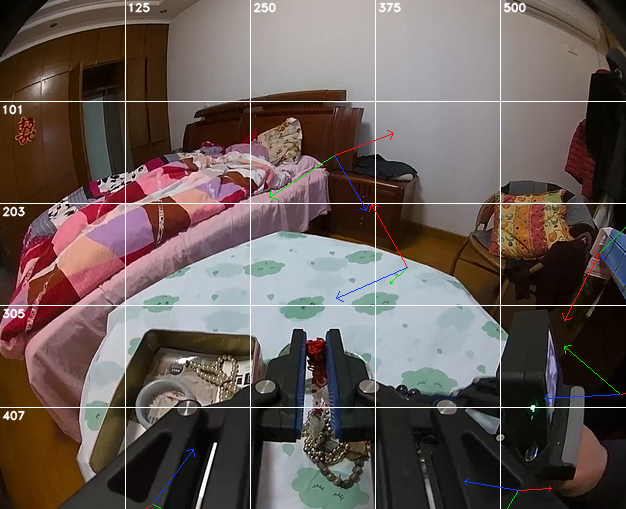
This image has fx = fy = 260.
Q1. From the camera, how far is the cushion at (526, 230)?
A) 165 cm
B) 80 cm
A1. B) 80 cm

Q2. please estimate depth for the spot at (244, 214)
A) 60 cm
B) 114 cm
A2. B) 114 cm

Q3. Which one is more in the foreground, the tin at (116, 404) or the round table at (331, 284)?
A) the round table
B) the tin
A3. B) the tin

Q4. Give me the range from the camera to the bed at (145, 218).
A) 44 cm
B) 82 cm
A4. B) 82 cm

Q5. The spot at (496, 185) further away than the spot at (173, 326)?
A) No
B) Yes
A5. B) Yes

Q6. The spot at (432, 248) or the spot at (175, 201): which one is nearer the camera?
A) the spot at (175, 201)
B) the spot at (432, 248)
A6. A) the spot at (175, 201)

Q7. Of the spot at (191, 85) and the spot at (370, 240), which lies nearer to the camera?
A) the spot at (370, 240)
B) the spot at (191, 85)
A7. A) the spot at (370, 240)

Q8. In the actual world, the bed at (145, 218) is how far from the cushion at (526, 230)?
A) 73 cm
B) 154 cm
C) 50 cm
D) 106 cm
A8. B) 154 cm

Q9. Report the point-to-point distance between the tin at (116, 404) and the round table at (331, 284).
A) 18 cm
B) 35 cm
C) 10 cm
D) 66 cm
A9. B) 35 cm

